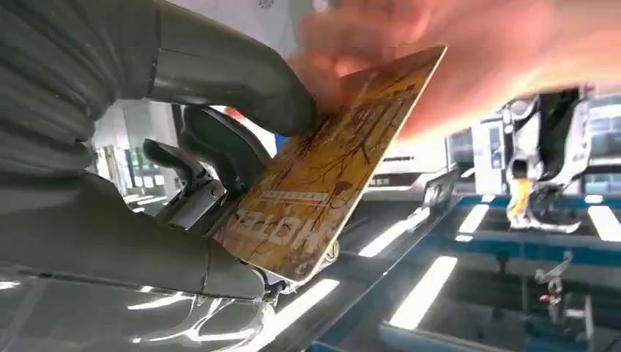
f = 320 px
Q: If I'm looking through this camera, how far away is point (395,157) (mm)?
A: Approximately 6579 mm
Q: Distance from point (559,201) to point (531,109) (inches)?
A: Approximately 24.4 in
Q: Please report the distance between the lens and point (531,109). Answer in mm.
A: Approximately 1387 mm
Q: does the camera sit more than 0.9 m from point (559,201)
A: Yes
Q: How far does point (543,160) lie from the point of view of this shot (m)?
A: Approximately 1.472 m
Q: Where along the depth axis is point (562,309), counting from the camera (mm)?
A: Approximately 1706 mm
